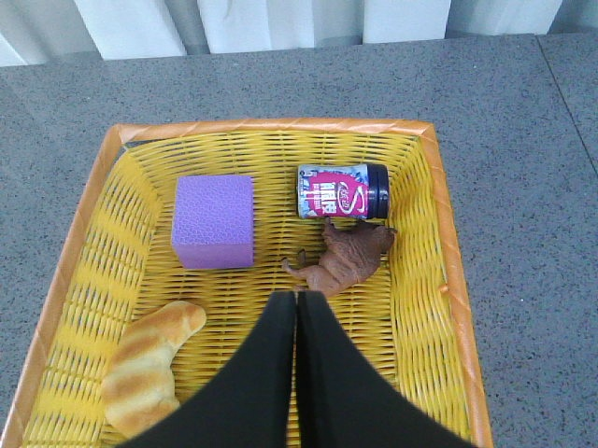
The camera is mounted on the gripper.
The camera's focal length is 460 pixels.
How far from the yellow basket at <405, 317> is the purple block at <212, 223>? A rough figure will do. approx. 17 cm
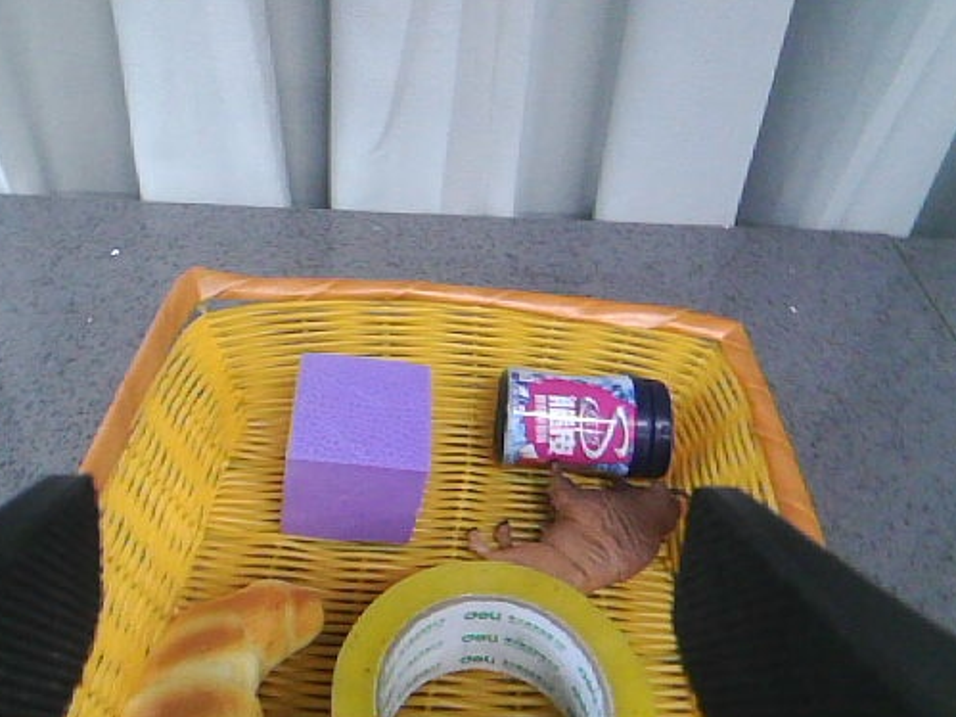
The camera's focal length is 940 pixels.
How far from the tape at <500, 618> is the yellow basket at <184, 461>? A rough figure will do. approx. 16 cm
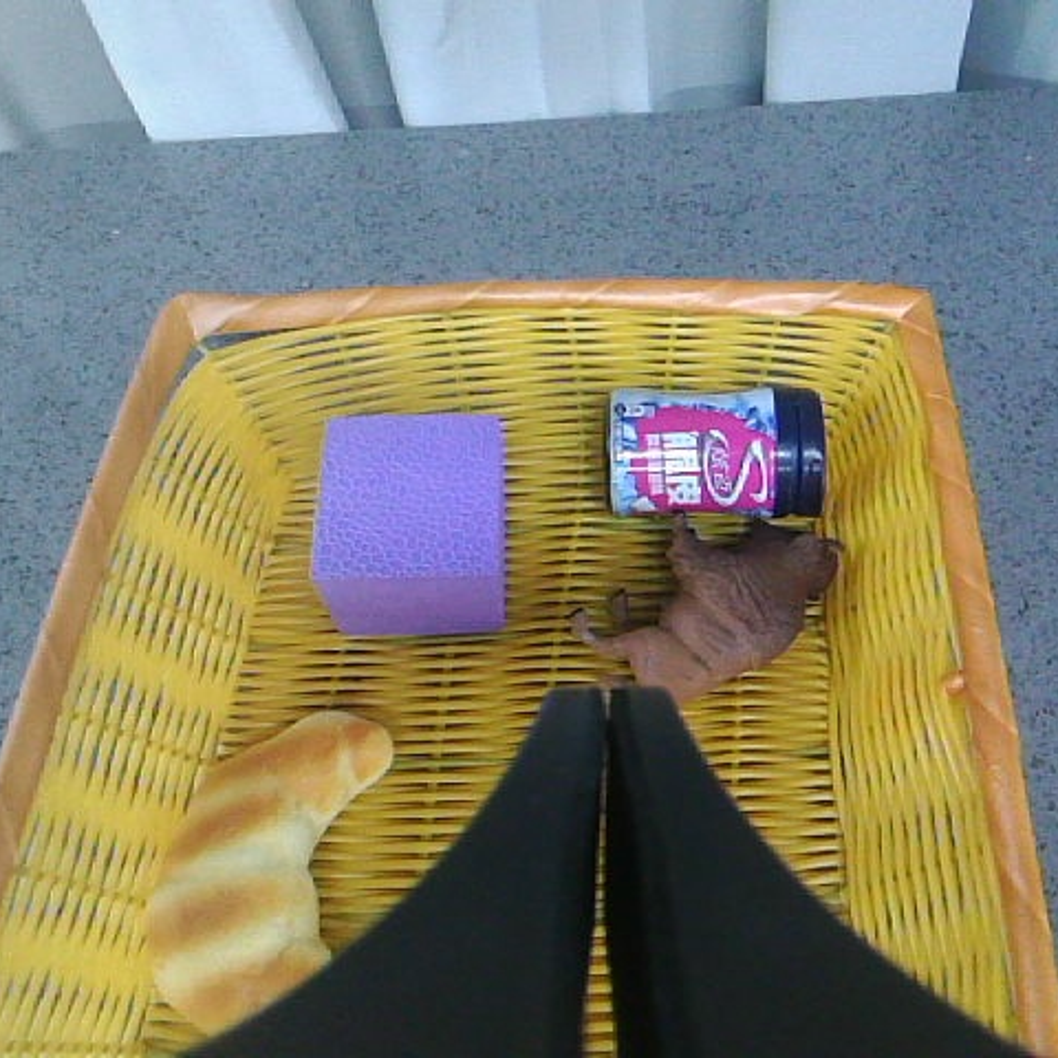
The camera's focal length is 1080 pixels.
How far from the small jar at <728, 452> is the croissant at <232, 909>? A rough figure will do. approx. 22 cm
